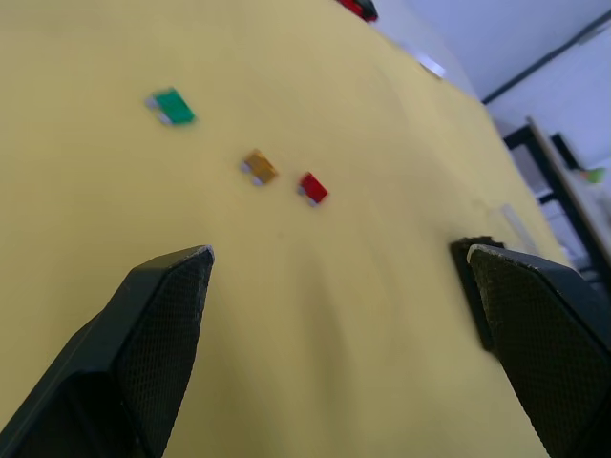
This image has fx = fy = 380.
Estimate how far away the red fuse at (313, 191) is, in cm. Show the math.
True size ≈ 1.8 cm
Endpoints: (301, 179), (322, 200)
Apparent size = sqrt((322 - 301)^2 + (200 - 179)^2) = 30 px
Depth = focal length * true size / apparent size = 380 * 1.8 / 30 = 22.8 cm
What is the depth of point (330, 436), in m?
0.155
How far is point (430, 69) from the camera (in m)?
0.579
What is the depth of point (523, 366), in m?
0.076
